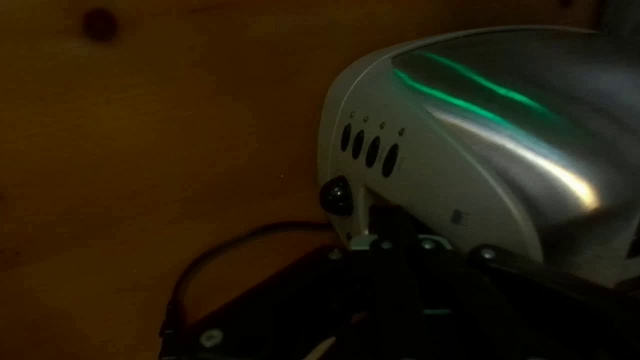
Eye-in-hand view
Not the length, the width: how wide is the black round knob?
roughly 2.0 cm
Please tell me the depth of the toaster as seen from the camera.
15.7 cm, roughly.
